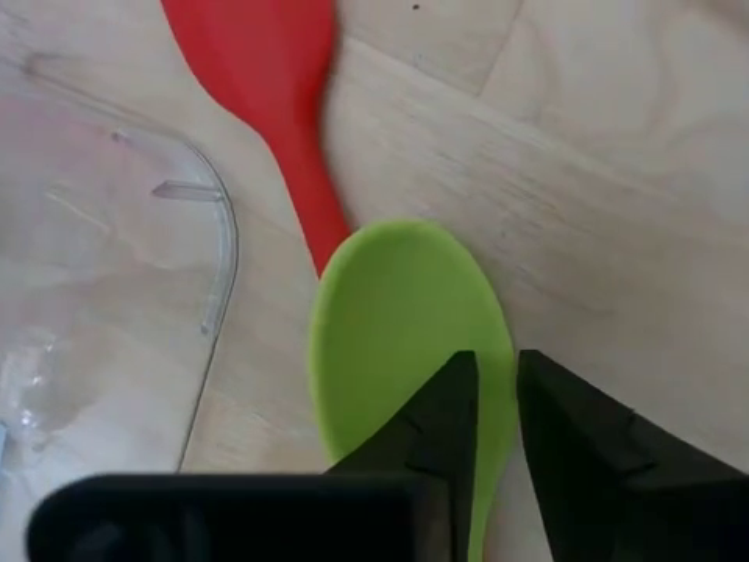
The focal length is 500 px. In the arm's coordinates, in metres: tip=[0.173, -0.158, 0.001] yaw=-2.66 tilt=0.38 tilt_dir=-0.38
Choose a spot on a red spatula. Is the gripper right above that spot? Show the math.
Red spatula: pixel (264, 71)
Going straight down, the gripper lands at: (500, 360)
Error right in the picture: about -0.058 m
Error up in the picture: about 0.070 m
Picture right, in the arm's axes = (cos(yaw), sin(yaw)) = (cos(-2.66), sin(-2.66)) = (-0.886, -0.463)
Picture up, in the arm's axes = (-sin(yaw), cos(yaw)) = (0.463, -0.886)
Move = error right * picture right + error up * picture up = -0.058 * (-0.886, -0.463) + 0.070 * (0.463, -0.886) = (0.084, -0.035) m
Target = tip + move = (0.173, -0.158) + (0.084, -0.035) = (0.257, -0.193) m
Distance to move = sqrt(0.084^2 + (-0.035)^2) = 0.091 m
Lined up (within 0.02 m)? 0.091 >= 0.02, so no
